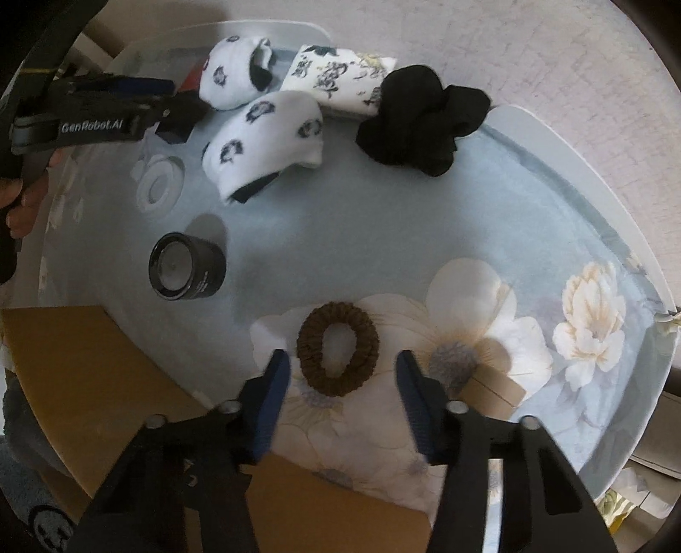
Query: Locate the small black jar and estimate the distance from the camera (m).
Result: 185,266, 0.11 meters
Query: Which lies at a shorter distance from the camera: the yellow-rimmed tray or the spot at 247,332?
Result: Yellow-rimmed tray not visible
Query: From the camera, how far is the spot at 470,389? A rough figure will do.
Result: 0.11 meters
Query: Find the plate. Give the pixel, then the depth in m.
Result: No plate in this image
